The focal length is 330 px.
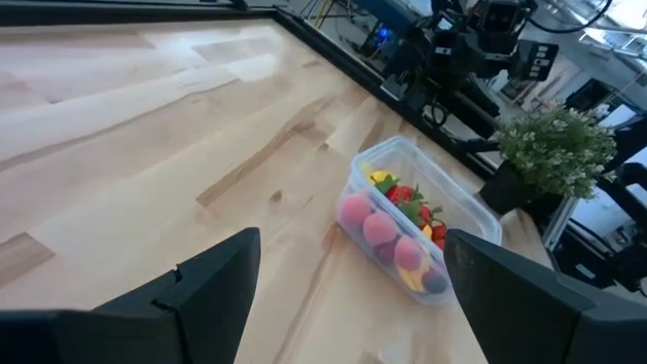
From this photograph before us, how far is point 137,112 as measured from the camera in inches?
13.02

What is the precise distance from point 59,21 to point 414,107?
633 millimetres

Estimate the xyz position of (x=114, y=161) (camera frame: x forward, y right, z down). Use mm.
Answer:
(279, -176, -17)

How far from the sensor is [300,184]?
0.39 m

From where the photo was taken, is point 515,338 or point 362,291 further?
point 362,291

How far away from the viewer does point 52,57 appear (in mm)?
322

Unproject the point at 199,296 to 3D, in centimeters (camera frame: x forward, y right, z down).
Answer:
(6.6, -2.5, 2.3)

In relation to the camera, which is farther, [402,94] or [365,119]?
[402,94]

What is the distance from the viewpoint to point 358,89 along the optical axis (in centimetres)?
68.8

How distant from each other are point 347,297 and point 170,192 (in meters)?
0.18

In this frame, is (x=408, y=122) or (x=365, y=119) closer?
(x=365, y=119)

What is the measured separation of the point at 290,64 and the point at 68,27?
0.33 m

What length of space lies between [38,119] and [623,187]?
3.839 ft

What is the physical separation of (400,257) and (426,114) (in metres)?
0.55

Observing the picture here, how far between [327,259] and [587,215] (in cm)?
84.0

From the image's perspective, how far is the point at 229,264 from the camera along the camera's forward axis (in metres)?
0.08

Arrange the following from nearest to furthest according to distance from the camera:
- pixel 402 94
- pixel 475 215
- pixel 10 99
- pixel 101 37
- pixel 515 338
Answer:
pixel 515 338 < pixel 10 99 < pixel 101 37 < pixel 475 215 < pixel 402 94

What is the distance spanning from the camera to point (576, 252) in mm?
722

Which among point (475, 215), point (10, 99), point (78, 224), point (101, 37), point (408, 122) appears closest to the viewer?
point (78, 224)

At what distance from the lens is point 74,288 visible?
0.20 meters

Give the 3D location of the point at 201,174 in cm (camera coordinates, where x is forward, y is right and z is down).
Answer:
(32.1, -11.8, -0.7)

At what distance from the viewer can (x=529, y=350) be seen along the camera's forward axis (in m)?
0.07

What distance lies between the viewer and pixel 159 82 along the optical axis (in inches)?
15.07
